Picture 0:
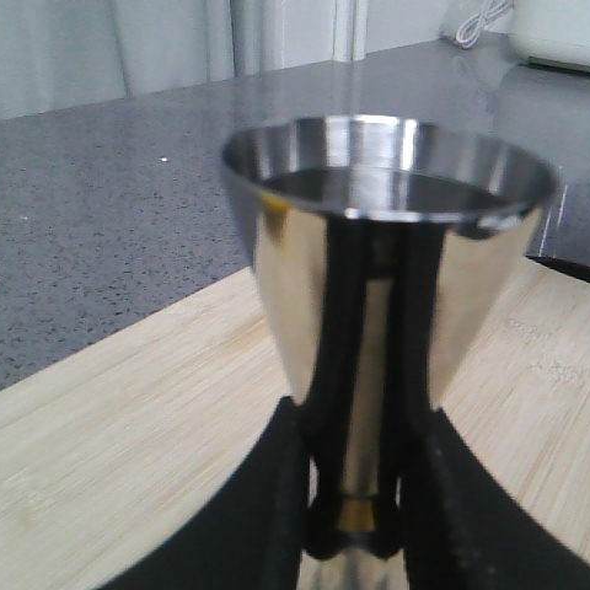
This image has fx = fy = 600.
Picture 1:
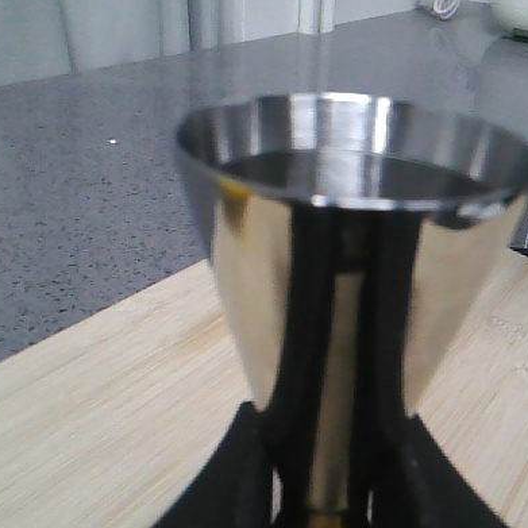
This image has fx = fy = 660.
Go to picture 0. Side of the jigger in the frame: right.
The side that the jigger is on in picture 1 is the right.
